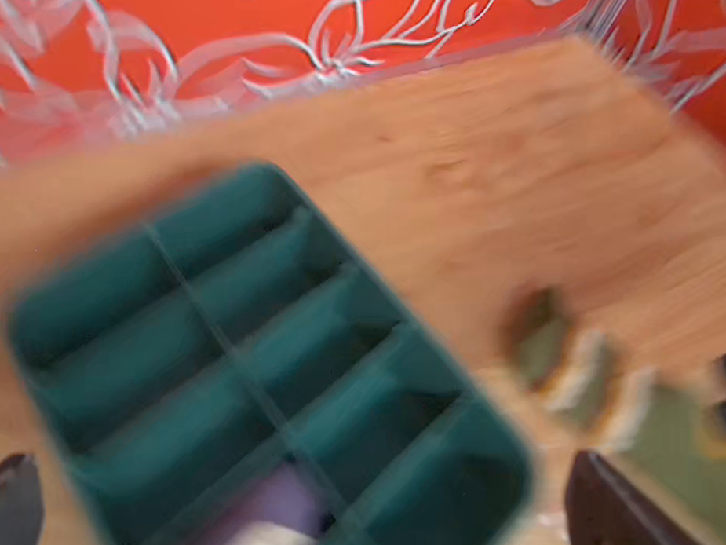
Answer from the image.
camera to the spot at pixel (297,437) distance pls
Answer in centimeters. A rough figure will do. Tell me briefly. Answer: The distance from the camera to the spot at pixel (297,437) is 39 centimeters.
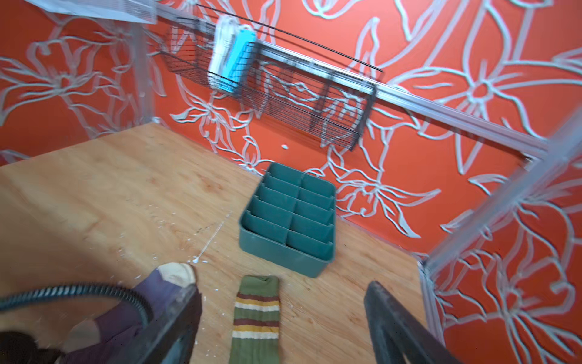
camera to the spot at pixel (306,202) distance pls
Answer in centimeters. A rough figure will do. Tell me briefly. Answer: The distance from the camera to the spot at pixel (306,202) is 65 centimeters.
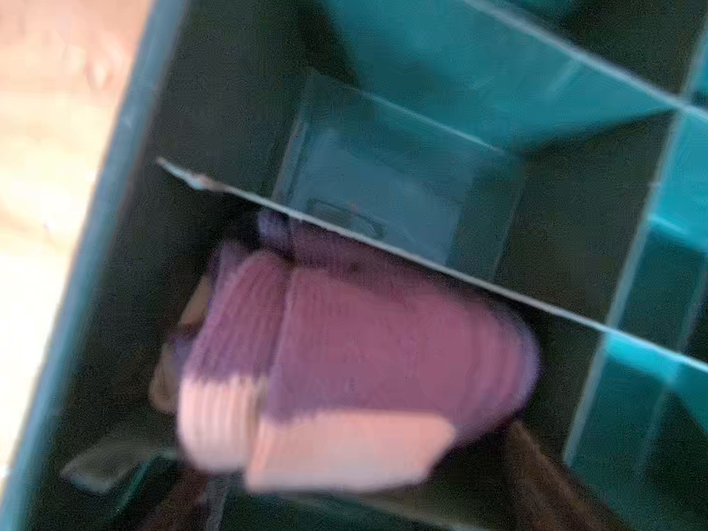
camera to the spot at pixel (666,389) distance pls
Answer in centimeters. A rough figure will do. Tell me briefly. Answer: The distance from the camera to the spot at pixel (666,389) is 17 centimeters.
